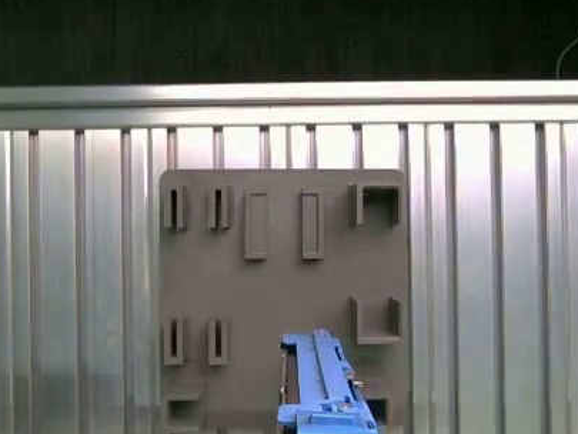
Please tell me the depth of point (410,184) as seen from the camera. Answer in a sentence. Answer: It's about 0.487 m away.
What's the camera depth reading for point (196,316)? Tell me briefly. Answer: Depth: 0.469 m.
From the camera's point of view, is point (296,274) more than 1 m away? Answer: no
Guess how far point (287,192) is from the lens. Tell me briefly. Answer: Around 0.473 m.
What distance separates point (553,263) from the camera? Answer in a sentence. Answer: The depth is 0.487 m.
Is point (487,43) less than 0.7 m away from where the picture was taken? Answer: no
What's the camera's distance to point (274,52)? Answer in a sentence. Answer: It's 1.320 m away.
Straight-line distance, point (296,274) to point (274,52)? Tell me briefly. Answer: Looks like 0.953 m.
